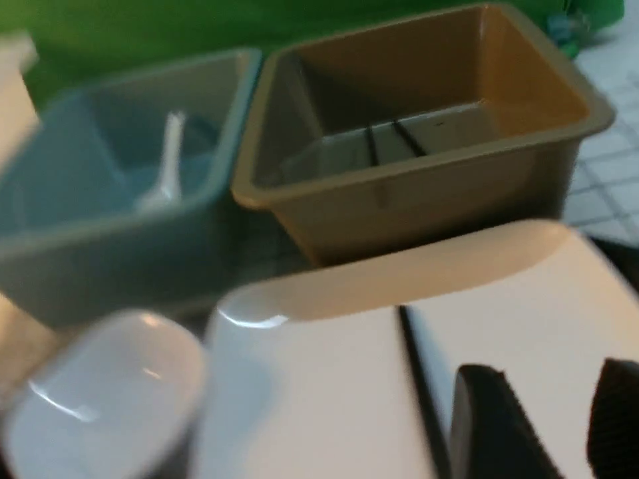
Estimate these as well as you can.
(1) Compute the depth of the chopsticks at (x=416, y=372) in camera coordinates. Answer in m.
Solution: 0.329
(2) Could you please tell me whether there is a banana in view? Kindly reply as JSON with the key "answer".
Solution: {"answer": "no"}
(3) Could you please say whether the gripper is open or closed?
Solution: It is open.
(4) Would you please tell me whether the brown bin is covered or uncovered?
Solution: The brown bin is uncovered.
(5) the point at (x=255, y=340) vs the point at (x=361, y=48), which is further away
Solution: point at (x=361, y=48)
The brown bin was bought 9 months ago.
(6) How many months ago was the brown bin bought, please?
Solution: 9 months ago
